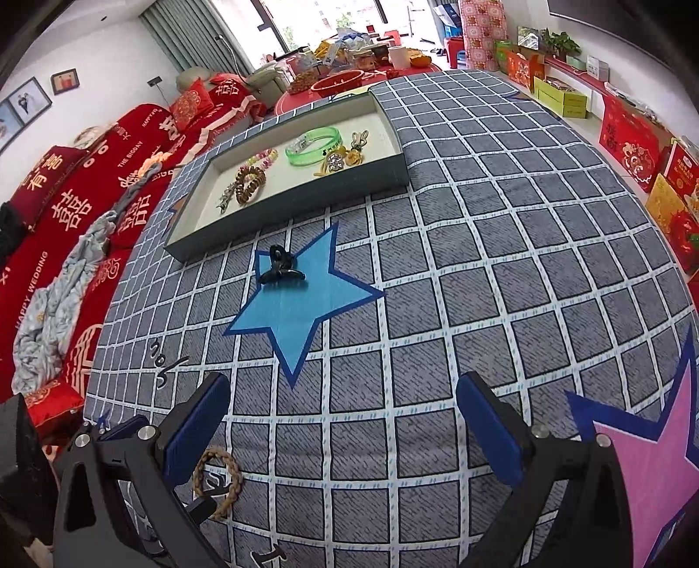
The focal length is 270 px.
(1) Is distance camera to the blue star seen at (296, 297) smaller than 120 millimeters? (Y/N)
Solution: N.
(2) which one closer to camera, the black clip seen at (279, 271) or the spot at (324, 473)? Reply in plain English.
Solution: Between the black clip seen at (279, 271) and the spot at (324, 473), the one closer to the camera is the spot at (324, 473).
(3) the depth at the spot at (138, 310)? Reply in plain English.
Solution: The spot at (138, 310) is at a depth of 298 millimeters.
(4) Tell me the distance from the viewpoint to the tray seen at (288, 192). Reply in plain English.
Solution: The depth of the tray seen at (288, 192) is 224 millimeters.
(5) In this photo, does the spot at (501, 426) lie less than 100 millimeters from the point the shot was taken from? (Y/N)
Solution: Y.
